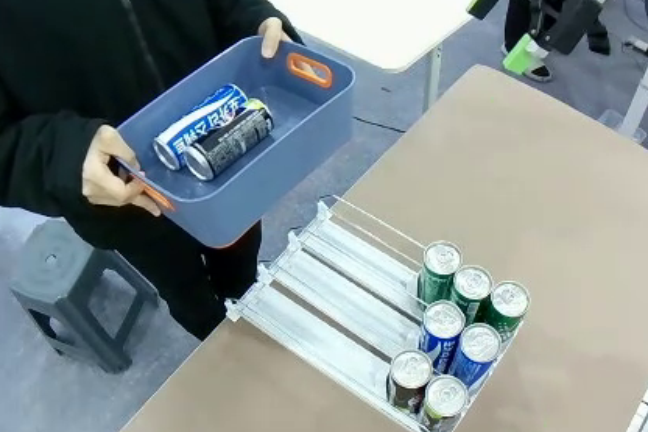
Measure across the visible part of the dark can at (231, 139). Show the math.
Physical span ~ 12.6 cm
Edges: (190, 170), (269, 112)
Apparent span = sqrt((269 - 190)**2 + (170 - 112)**2) = 98 px
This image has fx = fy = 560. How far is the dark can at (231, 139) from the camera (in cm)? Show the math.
Depth = focal length * physical span / apparent span = 560 * 12.6 / 98 = 72.0 cm
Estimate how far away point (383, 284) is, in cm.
86.7
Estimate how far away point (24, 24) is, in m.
0.56
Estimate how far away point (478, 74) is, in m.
1.11
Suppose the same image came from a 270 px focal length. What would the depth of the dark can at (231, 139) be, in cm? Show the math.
Depth = focal length * physical span / apparent span = 270 * 12.6 / 98 = 34.7 cm
